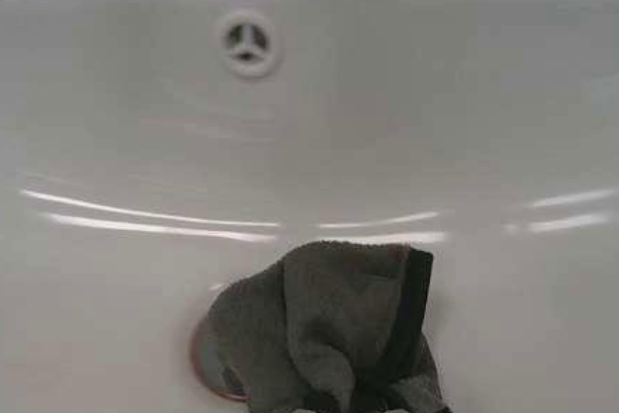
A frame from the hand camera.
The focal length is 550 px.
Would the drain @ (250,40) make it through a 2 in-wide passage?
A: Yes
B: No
A
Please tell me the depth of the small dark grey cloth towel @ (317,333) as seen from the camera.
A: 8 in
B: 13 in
A
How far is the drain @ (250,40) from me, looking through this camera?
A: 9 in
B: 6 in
A
